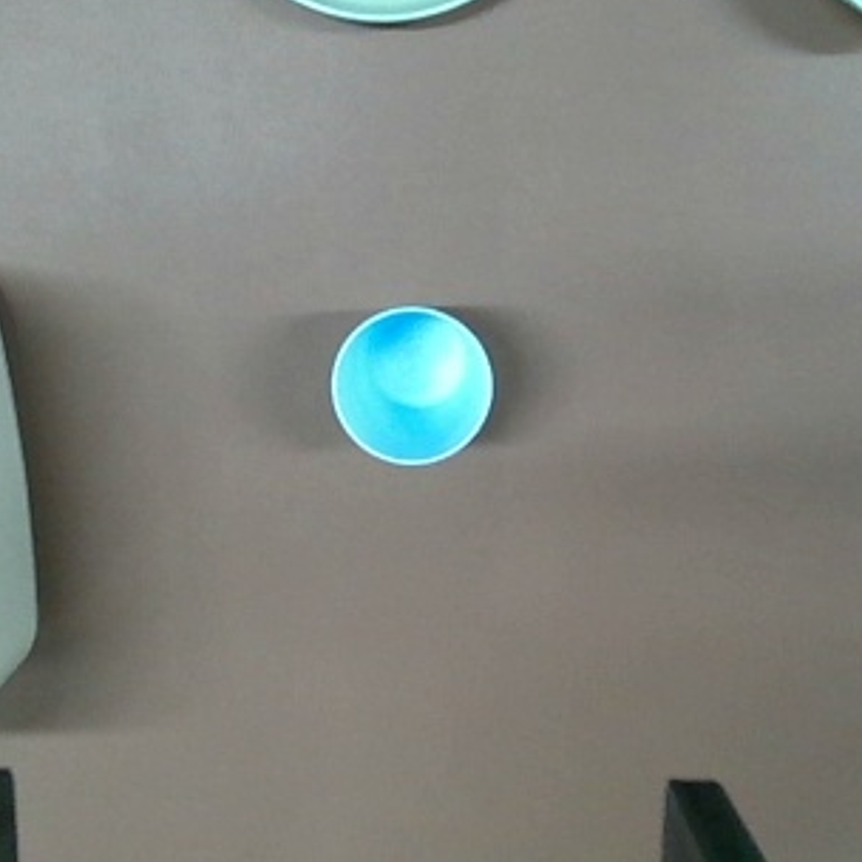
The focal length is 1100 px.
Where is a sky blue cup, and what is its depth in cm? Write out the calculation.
Pixel: (412, 384)
Edge pixels: (333, 387), (494, 387)
Size in pixels = 494 - 333 = 161 px
Physical size ≈ 8.4 cm
Distance = focal length × physical size / size in pixels = 1100 × 8.4 / 161 = 57.4 cm
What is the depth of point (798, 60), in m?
0.565
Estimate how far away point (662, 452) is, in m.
0.615
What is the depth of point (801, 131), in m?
0.573
